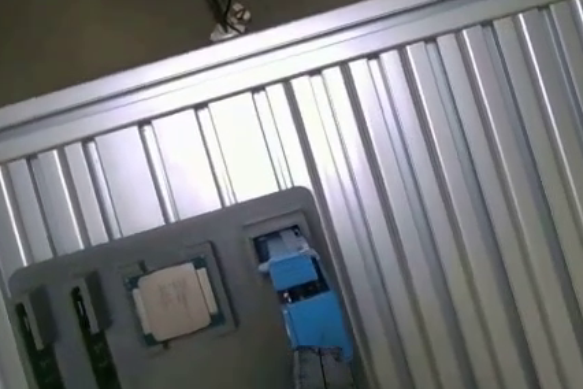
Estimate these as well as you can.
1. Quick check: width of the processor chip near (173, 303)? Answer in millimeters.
49 mm
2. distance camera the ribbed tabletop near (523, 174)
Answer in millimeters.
354 mm
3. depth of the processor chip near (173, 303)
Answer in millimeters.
331 mm
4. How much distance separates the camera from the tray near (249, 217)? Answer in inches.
13.7 in
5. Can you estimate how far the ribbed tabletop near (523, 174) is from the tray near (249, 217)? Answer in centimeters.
18.2 cm
